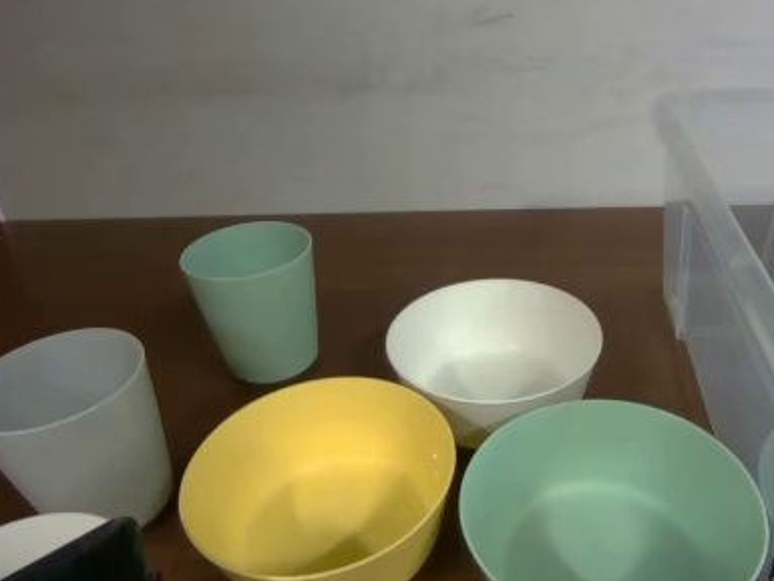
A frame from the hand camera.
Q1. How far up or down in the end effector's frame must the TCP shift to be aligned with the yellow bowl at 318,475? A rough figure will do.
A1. Shift 13 cm down.

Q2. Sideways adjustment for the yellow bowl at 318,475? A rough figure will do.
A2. It's 7 cm left.

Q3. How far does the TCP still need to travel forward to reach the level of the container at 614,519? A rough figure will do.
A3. It's 16 cm.

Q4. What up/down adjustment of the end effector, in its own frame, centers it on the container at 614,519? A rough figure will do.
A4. It's 15 cm down in the gripper's frame.

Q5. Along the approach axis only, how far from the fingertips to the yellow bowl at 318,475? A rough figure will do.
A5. Still 18 cm.

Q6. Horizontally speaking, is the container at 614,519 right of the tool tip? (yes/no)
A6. Yes.

